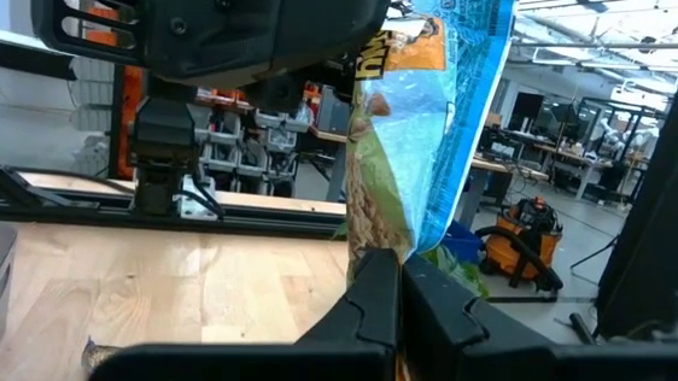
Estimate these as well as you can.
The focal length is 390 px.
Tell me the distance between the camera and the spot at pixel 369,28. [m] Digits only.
0.11
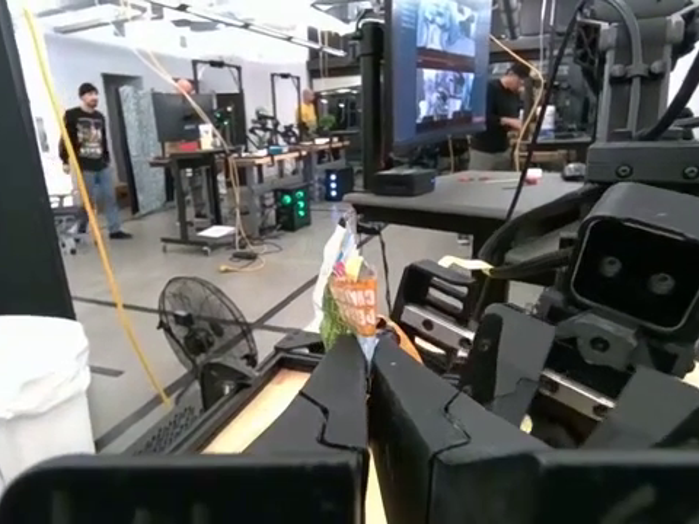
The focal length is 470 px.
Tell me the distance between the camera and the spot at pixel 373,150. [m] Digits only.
1.10
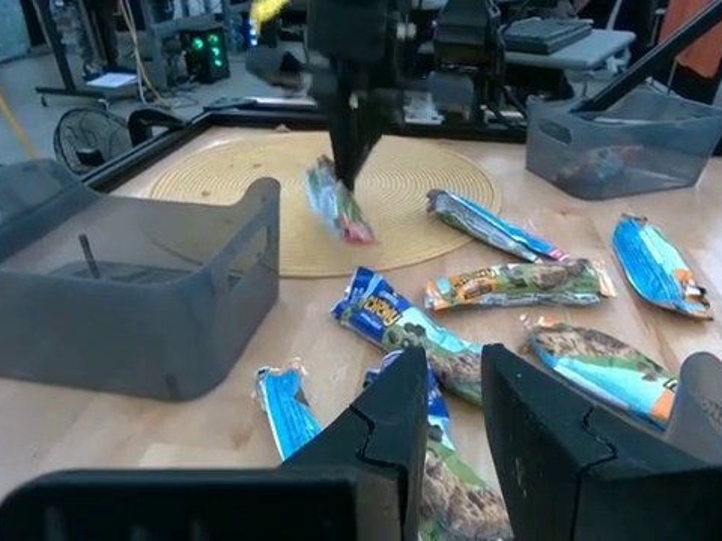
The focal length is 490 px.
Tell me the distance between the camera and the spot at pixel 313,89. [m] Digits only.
0.38
